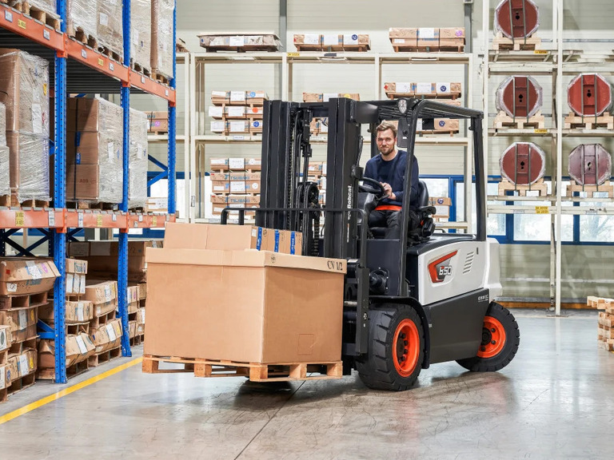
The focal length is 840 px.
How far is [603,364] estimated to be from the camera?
902cm

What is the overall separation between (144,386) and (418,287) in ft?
8.36

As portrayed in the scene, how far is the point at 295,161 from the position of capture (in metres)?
7.12

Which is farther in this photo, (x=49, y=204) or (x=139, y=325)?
(x=139, y=325)

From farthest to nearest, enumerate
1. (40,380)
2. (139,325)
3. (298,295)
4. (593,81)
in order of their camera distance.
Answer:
(593,81) → (139,325) → (40,380) → (298,295)

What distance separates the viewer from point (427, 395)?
7.03m

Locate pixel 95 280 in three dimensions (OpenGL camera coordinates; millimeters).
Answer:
(-2296, -551, -9164)

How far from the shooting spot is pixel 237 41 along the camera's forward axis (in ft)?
50.2

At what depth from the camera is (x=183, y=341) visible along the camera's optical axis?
20.1 ft

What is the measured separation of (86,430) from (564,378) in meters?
4.61

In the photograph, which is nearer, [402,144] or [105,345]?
[402,144]

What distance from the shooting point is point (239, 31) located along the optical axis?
17.2m

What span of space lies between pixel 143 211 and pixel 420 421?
194 inches

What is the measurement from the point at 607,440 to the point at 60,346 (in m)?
4.62

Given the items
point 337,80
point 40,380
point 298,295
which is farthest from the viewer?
point 337,80

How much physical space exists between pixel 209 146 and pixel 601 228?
8.01 metres

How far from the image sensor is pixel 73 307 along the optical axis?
786 centimetres

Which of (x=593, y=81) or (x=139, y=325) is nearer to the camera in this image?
(x=139, y=325)

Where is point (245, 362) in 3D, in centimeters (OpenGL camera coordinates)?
(-44, -94, -598)

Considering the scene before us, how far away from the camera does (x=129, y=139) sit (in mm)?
9078

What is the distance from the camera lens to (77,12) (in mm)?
7699

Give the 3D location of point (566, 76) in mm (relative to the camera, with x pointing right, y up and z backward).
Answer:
(5140, 3049, -16719)

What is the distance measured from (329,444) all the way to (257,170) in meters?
10.2
